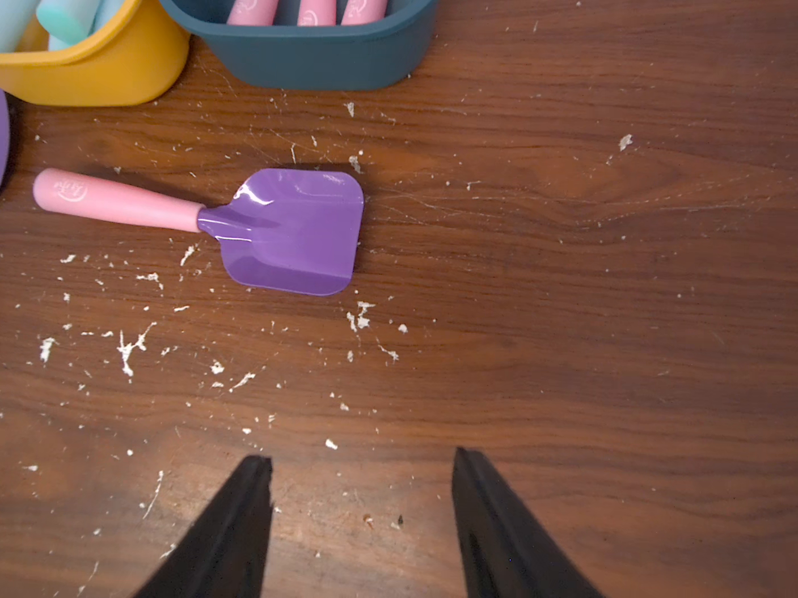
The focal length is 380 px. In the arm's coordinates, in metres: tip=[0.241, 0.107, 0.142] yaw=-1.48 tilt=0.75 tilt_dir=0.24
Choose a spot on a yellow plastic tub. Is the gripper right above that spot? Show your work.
Yellow plastic tub: pixel (125, 65)
Where the gripper would land: (381, 421)
Gap right in the picture ≈ -0.146 m
Gap up in the picture ≈ 0.189 m
Picture right, in the arm's axes = (cos(yaw), sin(yaw)) = (cos(-1.48), sin(-1.48)) = (0.091, -0.996)
Picture up, in the arm's axes = (-sin(yaw), cos(yaw)) = (0.996, 0.091)
Move = gap right × picture right + gap up × picture up = -0.146 × (0.091, -0.996) + 0.189 × (0.996, 0.091) = (0.175, 0.163) m
New position = tip + move = (0.241, 0.107) + (0.175, 0.163) = (0.416, 0.270) m
Distance to move = √(0.175² + 0.163²) = 0.239 m
Lined up (within 0.02 m)? 0.239 ≥ 0.02, so no
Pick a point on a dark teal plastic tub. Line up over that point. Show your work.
Dark teal plastic tub: pixel (284, 55)
Where the gripper would land: (381, 421)
Gap right in the picture ≈ -0.047 m
Gap up in the picture ≈ 0.180 m
Picture right, in the arm's axes = (cos(yaw), sin(yaw)) = (cos(-1.48), sin(-1.48)) = (0.091, -0.996)
Picture up, in the arm's axes = (-sin(yaw), cos(yaw)) = (0.996, 0.091)
Move = gap right × picture right + gap up × picture up = -0.047 × (0.091, -0.996) + 0.180 × (0.996, 0.091) = (0.175, 0.063) m
New position = tip + move = (0.241, 0.107) + (0.175, 0.063) = (0.416, 0.170) m
Distance to move = √(0.175² + 0.063²) = 0.186 m
Lined up already (within 0.02 m)? 0.186 ≥ 0.02, so no
